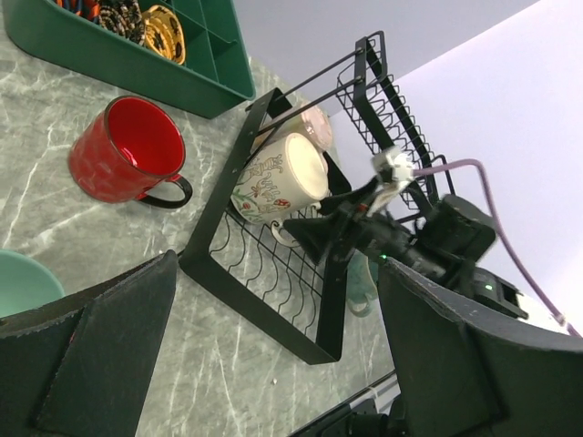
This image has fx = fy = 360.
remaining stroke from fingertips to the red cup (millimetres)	169
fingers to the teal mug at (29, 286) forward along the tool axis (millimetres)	48
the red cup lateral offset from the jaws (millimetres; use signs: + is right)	-163
